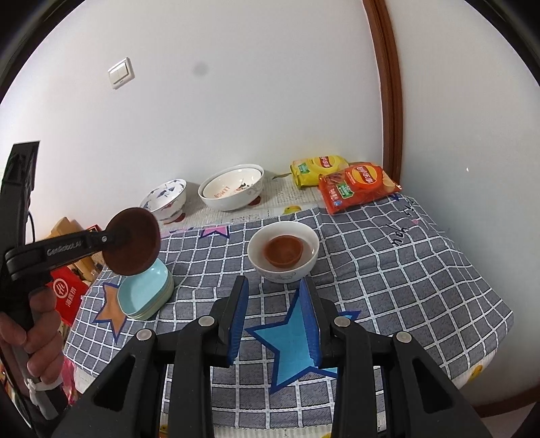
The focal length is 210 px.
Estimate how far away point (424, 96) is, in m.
0.36
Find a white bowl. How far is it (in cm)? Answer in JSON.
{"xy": [300, 230], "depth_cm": 38.4}
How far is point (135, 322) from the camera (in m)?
0.34
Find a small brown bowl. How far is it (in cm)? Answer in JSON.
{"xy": [284, 251], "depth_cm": 37.9}
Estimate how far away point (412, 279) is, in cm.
29.7
